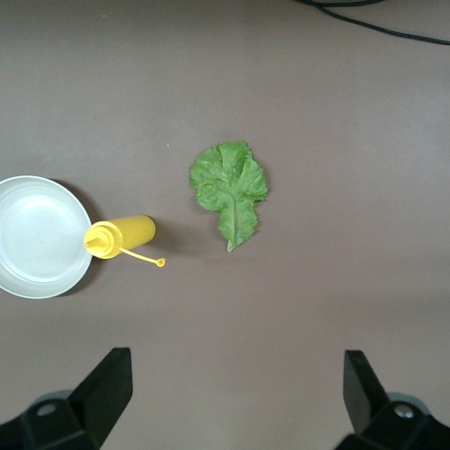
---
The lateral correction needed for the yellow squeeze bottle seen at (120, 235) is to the left.
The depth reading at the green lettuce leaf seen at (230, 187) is 57cm.
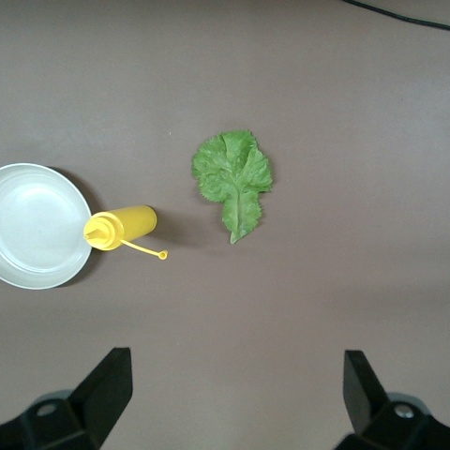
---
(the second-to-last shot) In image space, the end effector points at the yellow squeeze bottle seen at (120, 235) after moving up.
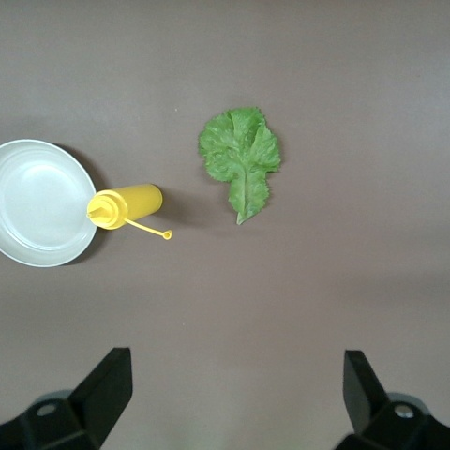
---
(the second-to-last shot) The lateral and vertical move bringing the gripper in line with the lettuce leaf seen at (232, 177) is 3cm to the left and 9cm up.
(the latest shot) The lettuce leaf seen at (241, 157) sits 41cm from the gripper's fingertips.
